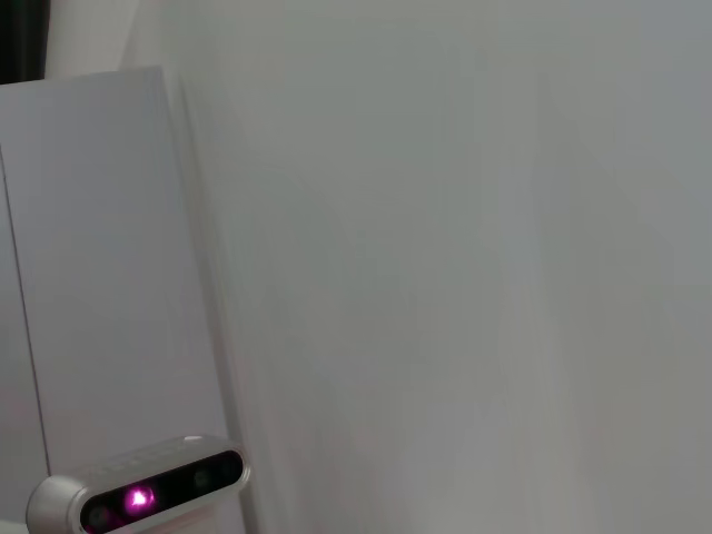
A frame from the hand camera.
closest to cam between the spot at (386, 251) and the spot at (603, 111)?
spot at (603, 111)
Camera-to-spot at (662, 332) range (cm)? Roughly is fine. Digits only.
51
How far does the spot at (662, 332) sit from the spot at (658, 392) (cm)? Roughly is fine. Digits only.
5
